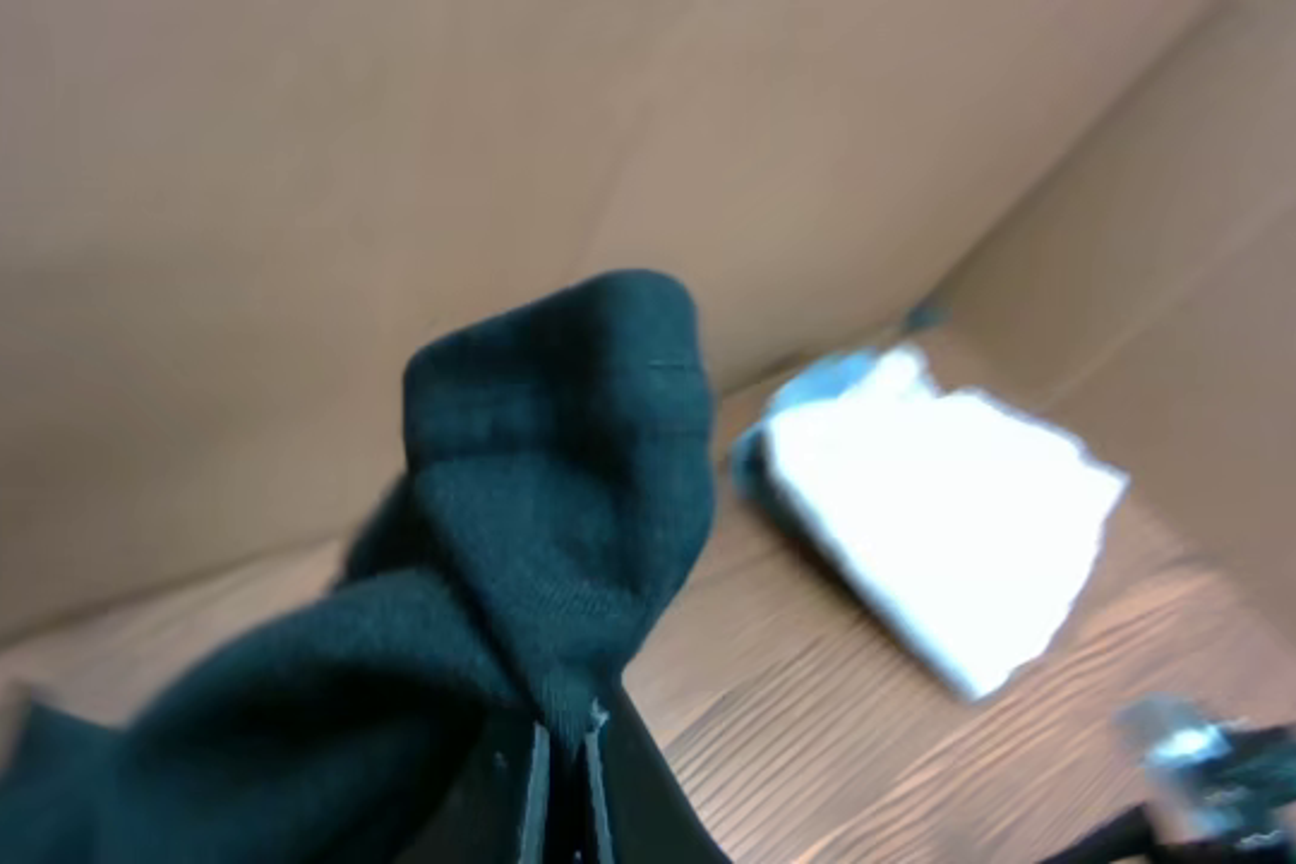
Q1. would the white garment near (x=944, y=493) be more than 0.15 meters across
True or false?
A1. True

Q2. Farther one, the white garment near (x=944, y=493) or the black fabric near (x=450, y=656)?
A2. the white garment

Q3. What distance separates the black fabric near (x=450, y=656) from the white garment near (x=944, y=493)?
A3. Best guess: 70 centimeters.

